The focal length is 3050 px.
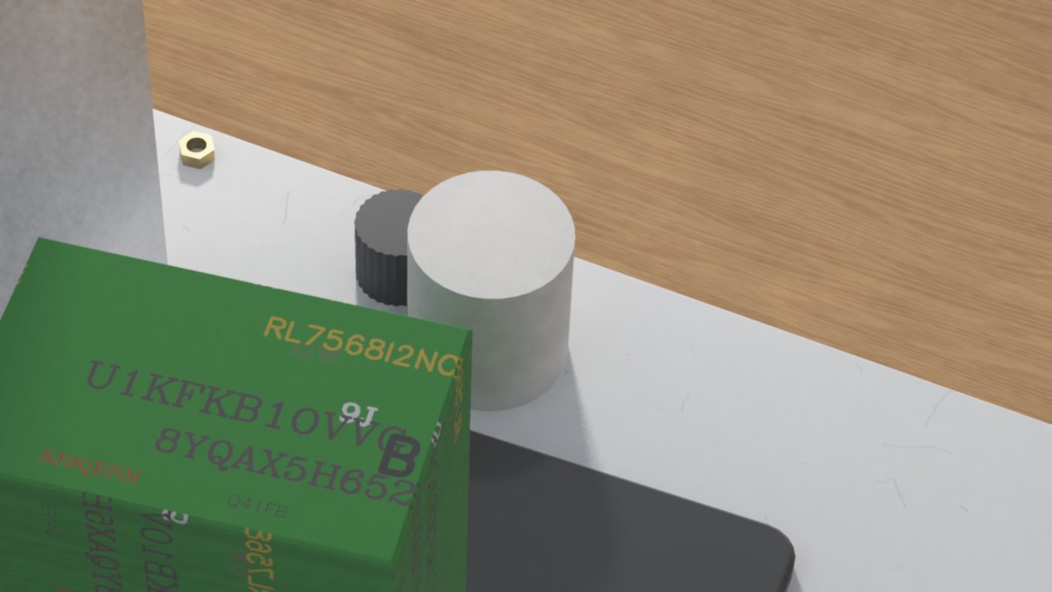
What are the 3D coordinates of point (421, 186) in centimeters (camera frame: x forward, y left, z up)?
(188.2, 6.4, 6.7)

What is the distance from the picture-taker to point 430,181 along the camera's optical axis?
1.885 metres

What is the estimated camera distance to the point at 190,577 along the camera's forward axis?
2.112ft

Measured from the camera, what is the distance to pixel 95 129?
2.604ft

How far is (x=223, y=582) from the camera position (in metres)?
0.642

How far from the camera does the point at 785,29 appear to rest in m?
1.975

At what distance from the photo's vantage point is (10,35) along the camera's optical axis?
0.735 metres

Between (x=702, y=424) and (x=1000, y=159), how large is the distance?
1097 millimetres

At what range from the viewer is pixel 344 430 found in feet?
2.105

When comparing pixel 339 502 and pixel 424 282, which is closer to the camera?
pixel 339 502

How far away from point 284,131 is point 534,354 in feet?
3.574

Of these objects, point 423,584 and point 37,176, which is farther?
point 37,176

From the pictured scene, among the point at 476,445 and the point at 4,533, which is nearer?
the point at 4,533

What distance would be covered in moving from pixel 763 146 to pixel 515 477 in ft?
3.629

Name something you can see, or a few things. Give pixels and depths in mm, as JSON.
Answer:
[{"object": "cap", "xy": [384, 245], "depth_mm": 856}, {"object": "cylinder", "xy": [497, 279], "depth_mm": 814}]

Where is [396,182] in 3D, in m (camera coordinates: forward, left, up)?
(1.883, 0.080, 0.070)

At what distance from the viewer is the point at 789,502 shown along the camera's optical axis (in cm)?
83.2

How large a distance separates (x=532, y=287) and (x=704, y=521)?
78 mm
